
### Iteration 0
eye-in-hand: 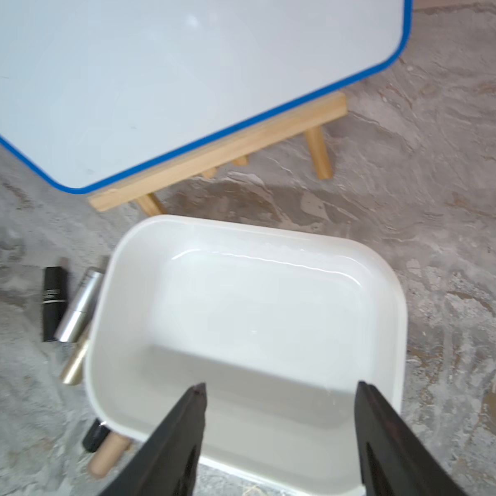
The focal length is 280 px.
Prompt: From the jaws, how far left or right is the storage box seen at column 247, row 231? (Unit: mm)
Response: left: 36


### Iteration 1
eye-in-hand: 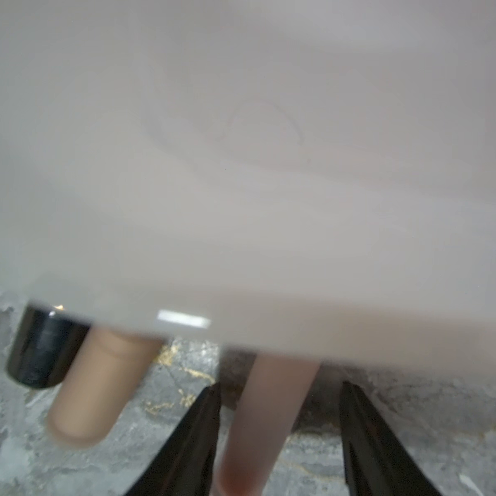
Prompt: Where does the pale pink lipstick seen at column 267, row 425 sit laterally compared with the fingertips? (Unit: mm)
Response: left: 10

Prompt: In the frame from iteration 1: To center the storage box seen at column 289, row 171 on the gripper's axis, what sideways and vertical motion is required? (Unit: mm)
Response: left: 3 and up: 68

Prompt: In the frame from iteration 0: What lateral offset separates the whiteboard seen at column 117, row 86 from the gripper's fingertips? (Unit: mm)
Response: left: 120

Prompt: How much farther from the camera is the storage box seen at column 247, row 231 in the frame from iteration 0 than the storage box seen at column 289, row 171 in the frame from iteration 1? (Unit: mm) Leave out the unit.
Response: 139

